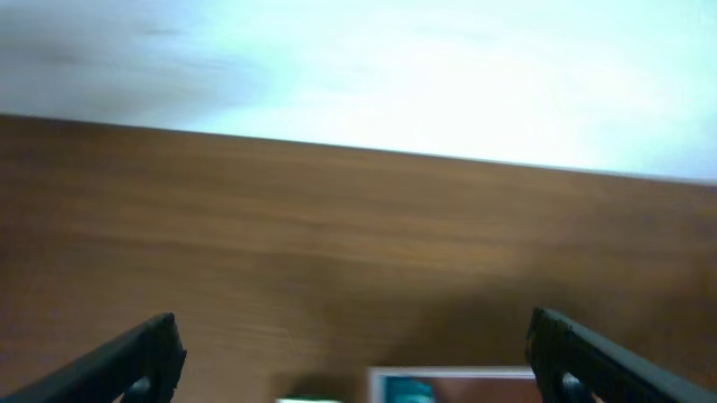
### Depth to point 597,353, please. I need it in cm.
7.0 centimetres

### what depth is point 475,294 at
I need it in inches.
16.2 inches

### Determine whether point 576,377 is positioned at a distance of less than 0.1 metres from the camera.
yep

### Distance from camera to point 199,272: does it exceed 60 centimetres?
nope

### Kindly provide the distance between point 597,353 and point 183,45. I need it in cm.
39.3 centimetres

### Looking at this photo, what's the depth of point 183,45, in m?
0.345 metres

